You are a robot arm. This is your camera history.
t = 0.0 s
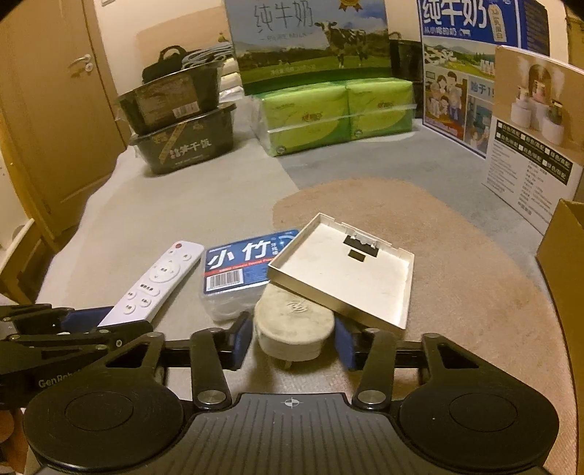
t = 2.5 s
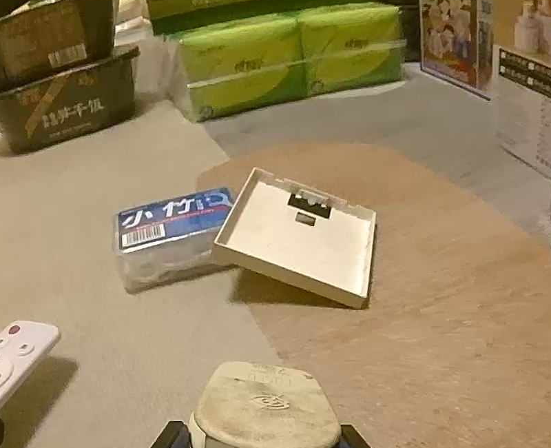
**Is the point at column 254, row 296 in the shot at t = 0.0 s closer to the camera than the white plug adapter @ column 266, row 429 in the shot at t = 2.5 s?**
no

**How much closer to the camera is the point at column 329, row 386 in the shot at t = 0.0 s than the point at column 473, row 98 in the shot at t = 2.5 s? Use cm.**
39.6cm

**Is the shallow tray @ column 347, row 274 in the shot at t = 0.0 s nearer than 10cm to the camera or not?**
no

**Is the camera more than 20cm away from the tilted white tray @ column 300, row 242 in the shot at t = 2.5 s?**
yes

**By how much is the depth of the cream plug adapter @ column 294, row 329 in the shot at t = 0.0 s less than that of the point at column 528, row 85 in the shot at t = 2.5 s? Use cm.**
23.5cm

